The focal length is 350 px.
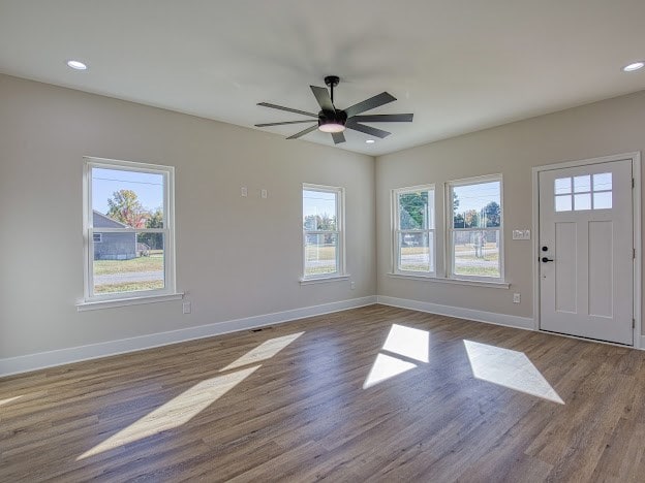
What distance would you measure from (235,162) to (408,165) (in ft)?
9.89

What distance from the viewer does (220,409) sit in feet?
8.63

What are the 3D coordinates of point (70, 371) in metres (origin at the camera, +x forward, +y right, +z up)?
(3.41, -2.46, -1.27)

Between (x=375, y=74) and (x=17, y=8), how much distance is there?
2.75 metres

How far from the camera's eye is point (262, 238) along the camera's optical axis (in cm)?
508

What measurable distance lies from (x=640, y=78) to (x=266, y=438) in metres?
4.72

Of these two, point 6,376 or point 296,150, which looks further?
point 296,150

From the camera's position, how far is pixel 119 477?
6.24ft

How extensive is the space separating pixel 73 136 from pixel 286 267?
3.05 meters

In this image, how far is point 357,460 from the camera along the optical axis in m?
2.02

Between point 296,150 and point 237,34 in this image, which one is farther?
point 296,150

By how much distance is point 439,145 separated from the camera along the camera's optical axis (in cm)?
564

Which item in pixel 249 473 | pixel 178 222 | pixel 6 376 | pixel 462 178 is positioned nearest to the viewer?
pixel 249 473

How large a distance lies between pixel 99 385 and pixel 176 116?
3.07 meters

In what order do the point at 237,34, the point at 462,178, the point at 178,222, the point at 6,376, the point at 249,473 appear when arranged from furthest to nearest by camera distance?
the point at 462,178 > the point at 178,222 > the point at 6,376 > the point at 237,34 > the point at 249,473

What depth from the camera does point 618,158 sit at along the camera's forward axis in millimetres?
3928

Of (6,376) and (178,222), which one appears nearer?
(6,376)

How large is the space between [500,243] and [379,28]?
11.8 feet

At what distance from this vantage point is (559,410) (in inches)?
101

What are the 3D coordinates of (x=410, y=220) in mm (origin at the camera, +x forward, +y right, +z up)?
(6254, 1582, 379)

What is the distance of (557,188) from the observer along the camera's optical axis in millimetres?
4410

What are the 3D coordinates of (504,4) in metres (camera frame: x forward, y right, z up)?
(2.33, 1.21, 1.58)

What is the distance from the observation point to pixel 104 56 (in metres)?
2.99
